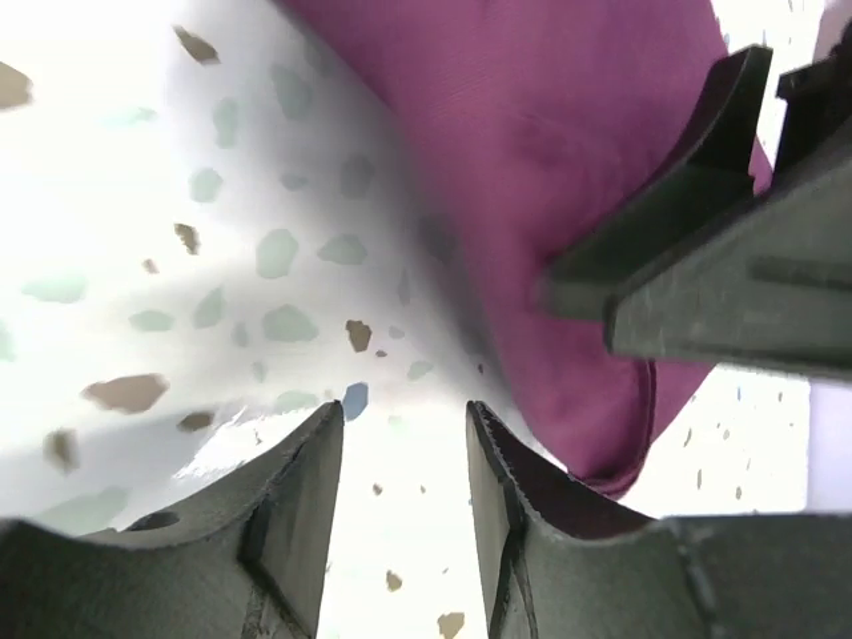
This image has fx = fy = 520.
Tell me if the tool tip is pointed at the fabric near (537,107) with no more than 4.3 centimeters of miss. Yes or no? No
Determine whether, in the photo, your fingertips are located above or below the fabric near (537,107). Below
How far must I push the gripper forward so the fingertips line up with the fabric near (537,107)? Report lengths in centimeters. 9.8 centimeters
